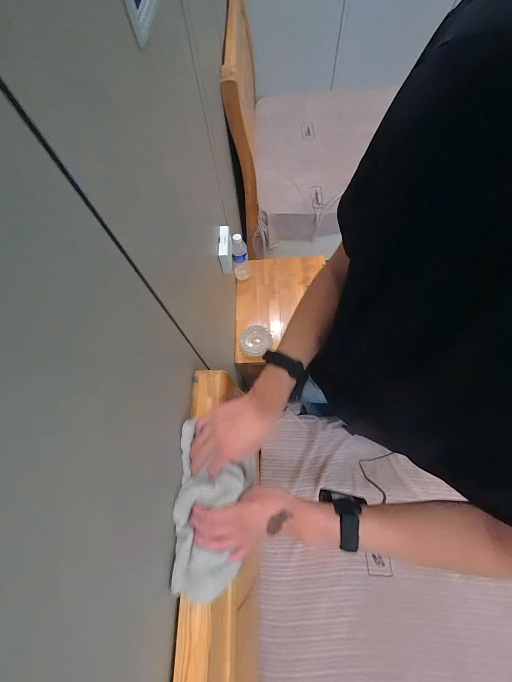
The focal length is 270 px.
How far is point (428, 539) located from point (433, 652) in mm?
849

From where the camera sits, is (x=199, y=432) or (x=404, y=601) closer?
(x=199, y=432)

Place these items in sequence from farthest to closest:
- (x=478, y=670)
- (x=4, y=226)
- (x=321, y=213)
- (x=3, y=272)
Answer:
(x=321, y=213)
(x=478, y=670)
(x=3, y=272)
(x=4, y=226)

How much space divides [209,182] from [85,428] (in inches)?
61.08

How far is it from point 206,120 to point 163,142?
0.902 ft

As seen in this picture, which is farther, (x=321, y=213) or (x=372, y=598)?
(x=321, y=213)

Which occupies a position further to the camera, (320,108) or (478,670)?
(320,108)

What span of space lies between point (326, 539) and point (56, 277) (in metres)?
0.538

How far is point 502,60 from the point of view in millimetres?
236

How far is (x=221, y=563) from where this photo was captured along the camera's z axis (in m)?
0.385

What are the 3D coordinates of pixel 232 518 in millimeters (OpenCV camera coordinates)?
(-34, 252, 387)

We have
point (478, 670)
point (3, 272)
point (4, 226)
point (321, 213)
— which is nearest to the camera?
point (4, 226)

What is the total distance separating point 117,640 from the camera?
19.85 inches

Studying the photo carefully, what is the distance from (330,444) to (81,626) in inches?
30.90

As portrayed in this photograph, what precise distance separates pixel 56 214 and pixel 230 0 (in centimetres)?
241.8

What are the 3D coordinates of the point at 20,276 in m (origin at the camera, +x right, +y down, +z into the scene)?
(-0.327, -0.089, 0.379)

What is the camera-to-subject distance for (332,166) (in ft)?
5.478

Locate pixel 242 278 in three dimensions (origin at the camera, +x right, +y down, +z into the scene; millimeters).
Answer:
(-61, -288, 1254)

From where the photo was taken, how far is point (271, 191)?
1592mm

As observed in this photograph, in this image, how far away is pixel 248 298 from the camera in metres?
1.210

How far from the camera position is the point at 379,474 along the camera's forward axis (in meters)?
0.977

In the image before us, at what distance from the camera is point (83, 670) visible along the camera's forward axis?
46.0cm

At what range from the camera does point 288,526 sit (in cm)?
38.7
